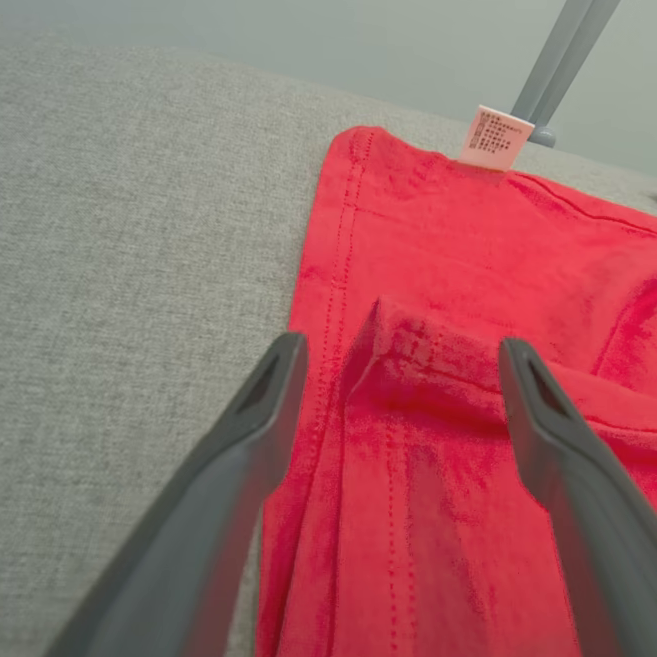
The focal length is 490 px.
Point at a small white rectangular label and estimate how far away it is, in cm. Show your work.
Position in the image: (500, 133)
Opposite edges: (485, 167), (507, 115)
Apparent size = √((507 - 485)² + (167 - 115)²) = 56 px
Real size ≈ 2.5 cm
Depth = focal length × real size / apparent size = 490 × 2.5 / 56 = 21.9 cm
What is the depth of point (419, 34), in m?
0.50
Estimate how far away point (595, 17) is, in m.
0.52
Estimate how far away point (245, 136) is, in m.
0.21
